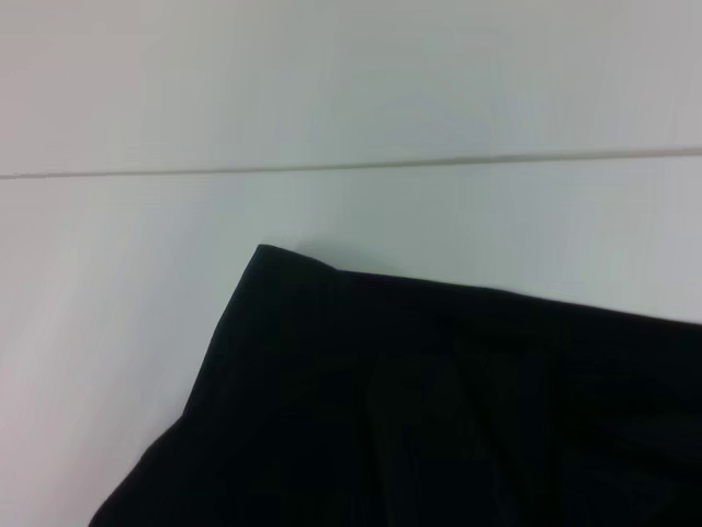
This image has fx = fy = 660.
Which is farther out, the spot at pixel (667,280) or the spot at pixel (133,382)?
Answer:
The spot at pixel (133,382)
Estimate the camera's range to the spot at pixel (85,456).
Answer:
34.8 centimetres
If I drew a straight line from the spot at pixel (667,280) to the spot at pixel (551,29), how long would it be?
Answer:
16.0 centimetres
